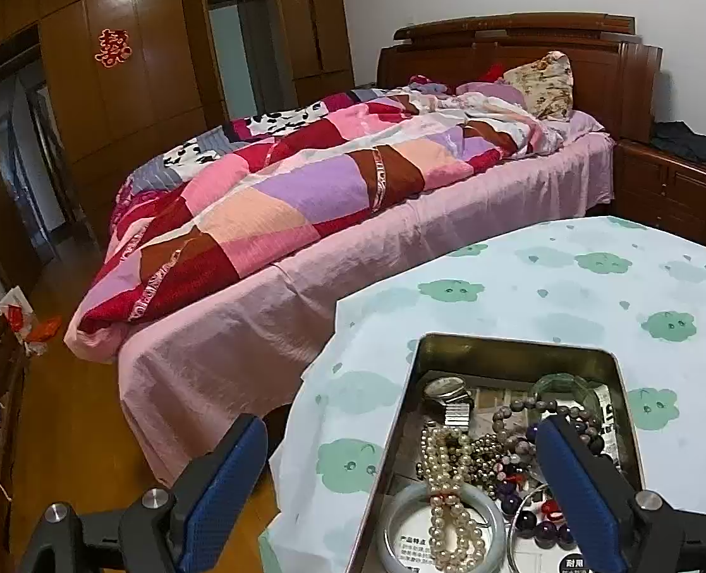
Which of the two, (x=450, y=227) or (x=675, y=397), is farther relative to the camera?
(x=450, y=227)

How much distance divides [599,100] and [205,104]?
9.263 ft

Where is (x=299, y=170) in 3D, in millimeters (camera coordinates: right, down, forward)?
(-142, -299, 966)

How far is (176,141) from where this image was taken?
2817 millimetres

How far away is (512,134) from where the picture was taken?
124.3 centimetres

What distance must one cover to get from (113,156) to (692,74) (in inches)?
147.91

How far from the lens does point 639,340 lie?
28.9 centimetres

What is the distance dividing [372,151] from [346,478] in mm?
962

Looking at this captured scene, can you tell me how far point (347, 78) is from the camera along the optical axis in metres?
3.368

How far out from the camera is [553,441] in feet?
0.276

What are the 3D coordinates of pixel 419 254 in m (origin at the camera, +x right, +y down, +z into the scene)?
(0.167, -0.081, 0.973)

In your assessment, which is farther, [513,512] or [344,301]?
[344,301]

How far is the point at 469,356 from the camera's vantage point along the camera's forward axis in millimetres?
283

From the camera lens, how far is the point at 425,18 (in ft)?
7.785

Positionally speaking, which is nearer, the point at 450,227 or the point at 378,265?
the point at 378,265

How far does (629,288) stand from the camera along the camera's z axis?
0.348 m

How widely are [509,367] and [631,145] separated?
1.639 meters
